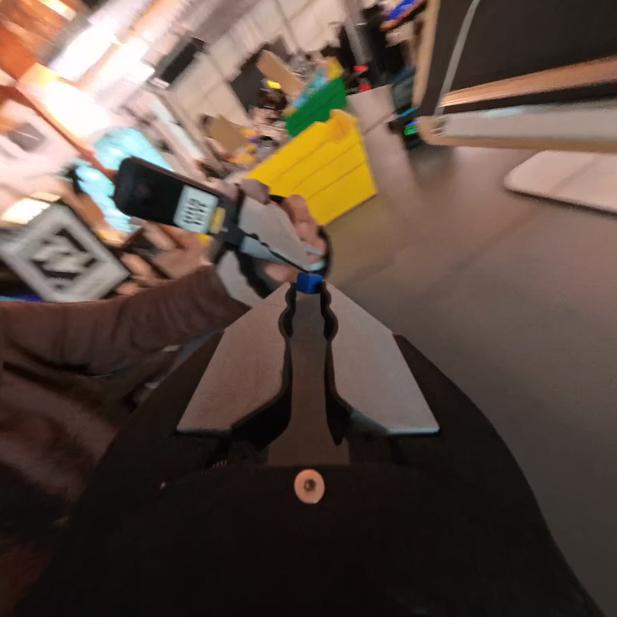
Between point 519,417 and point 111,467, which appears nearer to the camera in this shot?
point 111,467

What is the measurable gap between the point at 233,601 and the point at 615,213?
28.6 cm

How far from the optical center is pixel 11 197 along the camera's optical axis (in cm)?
406.8

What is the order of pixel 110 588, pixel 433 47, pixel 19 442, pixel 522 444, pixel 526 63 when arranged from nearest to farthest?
pixel 110 588 → pixel 522 444 → pixel 526 63 → pixel 433 47 → pixel 19 442

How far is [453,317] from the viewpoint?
194mm

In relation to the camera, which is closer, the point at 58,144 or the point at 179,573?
the point at 179,573

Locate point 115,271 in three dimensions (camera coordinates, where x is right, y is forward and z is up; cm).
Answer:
(-56.3, 75.7, 10.8)

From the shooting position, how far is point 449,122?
0.620 ft

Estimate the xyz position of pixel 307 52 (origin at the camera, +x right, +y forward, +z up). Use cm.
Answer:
(-2.7, 477.6, 472.3)

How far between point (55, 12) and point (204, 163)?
2.266m

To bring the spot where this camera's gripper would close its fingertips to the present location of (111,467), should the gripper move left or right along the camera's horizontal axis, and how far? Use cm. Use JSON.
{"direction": "left", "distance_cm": 4.2}

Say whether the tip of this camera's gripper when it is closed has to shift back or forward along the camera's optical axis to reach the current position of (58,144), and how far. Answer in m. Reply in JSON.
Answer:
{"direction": "forward", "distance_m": 4.466}

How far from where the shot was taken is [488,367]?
0.160 metres

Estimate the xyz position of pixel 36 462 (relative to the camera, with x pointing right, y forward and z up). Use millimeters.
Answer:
(-325, 309, -184)

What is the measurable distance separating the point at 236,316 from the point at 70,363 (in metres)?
0.263

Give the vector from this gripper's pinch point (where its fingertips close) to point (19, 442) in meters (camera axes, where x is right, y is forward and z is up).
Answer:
(-0.341, 0.153, -0.173)

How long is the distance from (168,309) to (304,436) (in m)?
0.287

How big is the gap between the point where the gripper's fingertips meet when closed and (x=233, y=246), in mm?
112

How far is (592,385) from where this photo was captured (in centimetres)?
13.0

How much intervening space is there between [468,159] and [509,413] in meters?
0.316

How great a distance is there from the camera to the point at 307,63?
2.496 m

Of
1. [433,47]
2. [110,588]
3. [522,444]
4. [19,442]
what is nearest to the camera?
[110,588]

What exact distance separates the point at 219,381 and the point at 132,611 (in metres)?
0.045

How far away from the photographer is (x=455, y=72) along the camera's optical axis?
19.7 cm

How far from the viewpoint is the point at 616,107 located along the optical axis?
110 mm

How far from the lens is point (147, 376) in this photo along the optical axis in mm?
548

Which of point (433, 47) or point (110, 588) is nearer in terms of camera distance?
point (110, 588)
